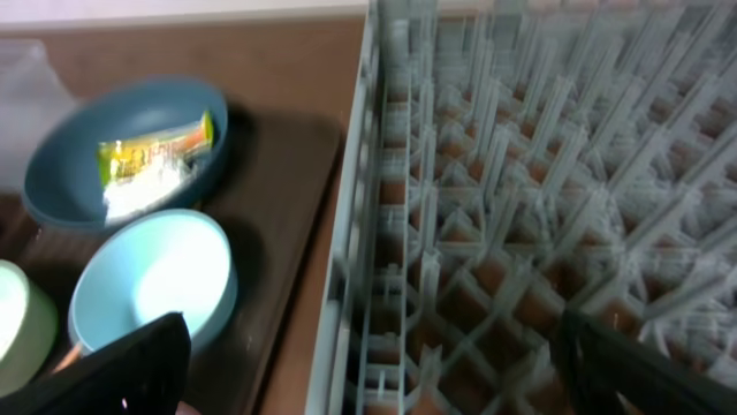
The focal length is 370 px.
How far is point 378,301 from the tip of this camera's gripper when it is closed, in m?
0.196

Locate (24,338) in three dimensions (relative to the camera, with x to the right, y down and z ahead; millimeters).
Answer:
(-255, 100, 278)

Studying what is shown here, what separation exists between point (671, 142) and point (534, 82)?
13.6 cm

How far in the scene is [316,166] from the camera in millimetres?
385

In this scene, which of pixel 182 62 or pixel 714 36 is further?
pixel 182 62

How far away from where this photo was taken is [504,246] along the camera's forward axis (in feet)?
0.991

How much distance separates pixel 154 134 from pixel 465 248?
36.9 cm

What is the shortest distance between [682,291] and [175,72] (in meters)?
0.589

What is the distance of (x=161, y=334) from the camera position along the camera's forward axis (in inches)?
3.29

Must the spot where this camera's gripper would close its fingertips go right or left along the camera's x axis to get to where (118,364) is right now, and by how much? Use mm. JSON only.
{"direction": "left", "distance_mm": 46}

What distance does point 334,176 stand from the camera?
0.377 metres

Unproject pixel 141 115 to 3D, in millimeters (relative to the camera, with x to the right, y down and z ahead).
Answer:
(-260, -104, 431)

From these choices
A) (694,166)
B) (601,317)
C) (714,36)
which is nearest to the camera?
(601,317)

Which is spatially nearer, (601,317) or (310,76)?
(601,317)

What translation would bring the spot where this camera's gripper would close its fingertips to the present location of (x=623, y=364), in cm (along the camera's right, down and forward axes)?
(5.0, -0.4, -2.4)

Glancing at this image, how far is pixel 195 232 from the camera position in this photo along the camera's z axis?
30.7 centimetres

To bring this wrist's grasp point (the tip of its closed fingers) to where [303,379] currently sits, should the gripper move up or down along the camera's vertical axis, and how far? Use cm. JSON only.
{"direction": "down", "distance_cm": 9.3}

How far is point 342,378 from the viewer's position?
20.4cm

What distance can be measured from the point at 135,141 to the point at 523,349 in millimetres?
446

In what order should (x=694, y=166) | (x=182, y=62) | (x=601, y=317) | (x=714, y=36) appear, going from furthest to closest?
1. (x=182, y=62)
2. (x=714, y=36)
3. (x=694, y=166)
4. (x=601, y=317)

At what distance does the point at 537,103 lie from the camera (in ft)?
1.256

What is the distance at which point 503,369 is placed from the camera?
25.9cm

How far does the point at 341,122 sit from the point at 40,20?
608 mm

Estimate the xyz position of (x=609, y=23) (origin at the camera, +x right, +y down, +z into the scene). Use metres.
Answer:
(0.252, -0.187, 0.381)

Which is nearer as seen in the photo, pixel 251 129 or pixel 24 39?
pixel 251 129

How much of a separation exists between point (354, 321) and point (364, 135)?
14.1 centimetres

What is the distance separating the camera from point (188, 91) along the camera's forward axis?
1.375 ft
